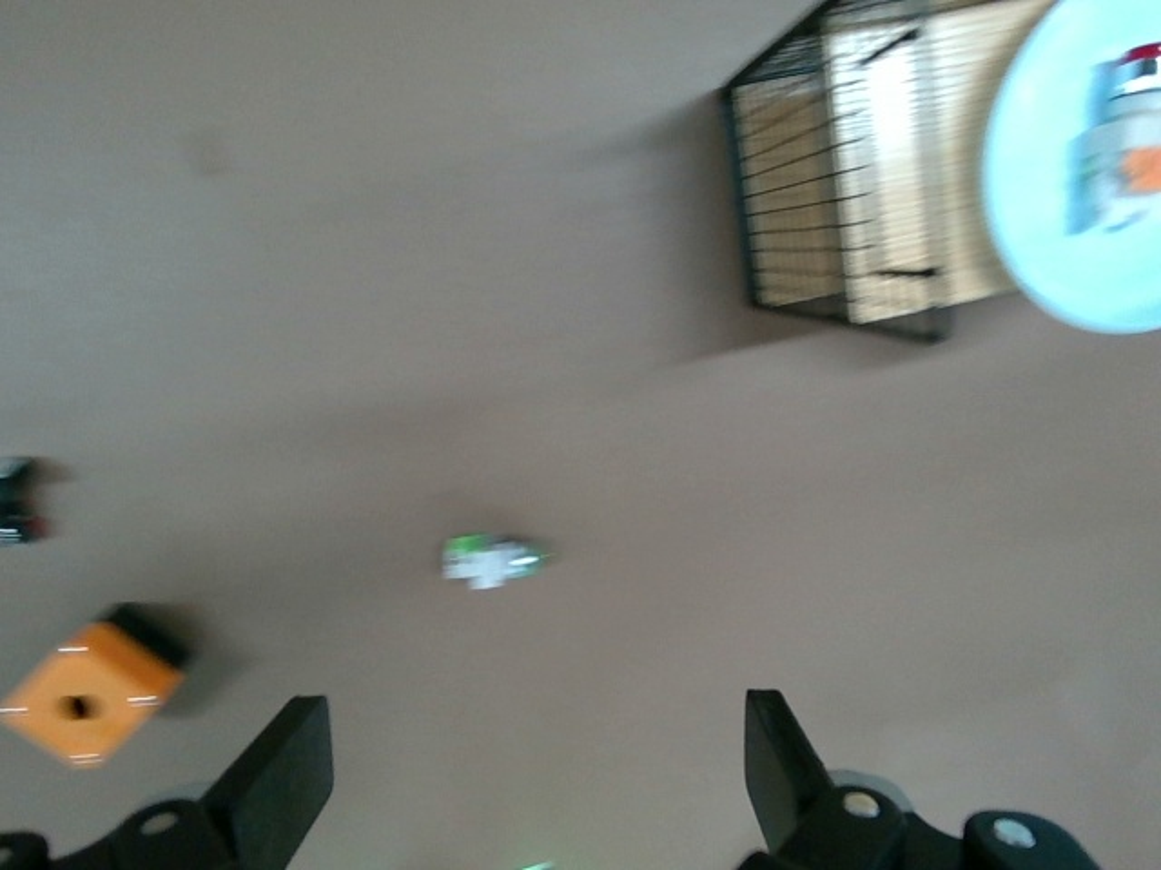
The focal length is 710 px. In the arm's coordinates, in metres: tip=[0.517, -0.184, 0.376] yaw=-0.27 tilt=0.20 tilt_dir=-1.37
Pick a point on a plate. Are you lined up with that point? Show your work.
Plate: pixel (1094, 276)
Where the gripper would land: (525, 392)
Offset right in the picture ≈ 0.312 m
Offset up in the picture ≈ 0.085 m
Picture right, in the arm's axes = (cos(yaw), sin(yaw)) = (cos(-0.27), sin(-0.27)) = (0.964, -0.267)
Picture up, in the arm's axes = (-sin(yaw), cos(yaw)) = (0.267, 0.964)
Move = offset right · picture right + offset up · picture up = 0.312 · (0.964, -0.267) + 0.085 · (0.267, 0.964) = (0.323, -0.001) m
Goal = tip + move = (0.517, -0.184) + (0.323, -0.001) = (0.840, -0.185) m
Distance to move = √(0.323² + (-0.001)²) = 0.323 m
Lined up (within 0.02 m)? 0.323 ≥ 0.02, so no
